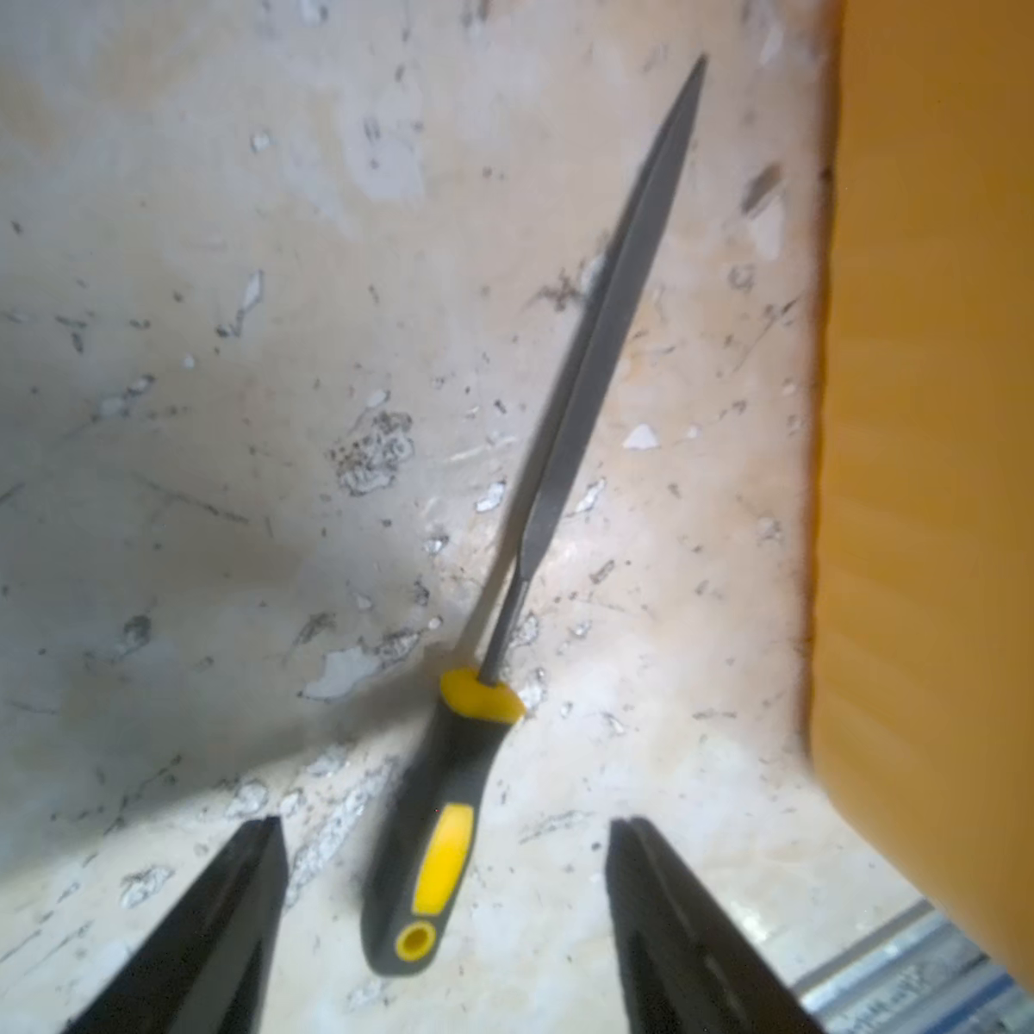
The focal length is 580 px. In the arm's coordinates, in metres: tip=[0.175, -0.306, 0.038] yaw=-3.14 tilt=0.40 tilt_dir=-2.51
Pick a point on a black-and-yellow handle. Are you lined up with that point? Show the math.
Black-and-yellow handle: at (422, 859)
Spot straight below the gripper: (426, 769)
Offset right in the image ≈ -0.002 m
Offset up in the image ≈ -0.016 m
Image right, in the arm's axes = (cos(yaw), sin(yaw)) = (cos(-3.14), sin(-3.14)) = (-1.000, -0.002)
Image up, in the arm's axes = (-sin(yaw), cos(yaw)) = (0.002, -1.000)
Move = offset right × image right + offset up × image up = -0.002 × (-1.000, -0.002) + (-0.016) × (0.002, -1.000) = (0.002, 0.016) m
New position = tip + move = (0.175, -0.306) + (0.002, 0.016) = (0.177, -0.290) m
Length of the move = √(0.002² + 0.016²) = 0.016 m
Lined up (within 0.02 m)? 0.016 < 0.02, so yes
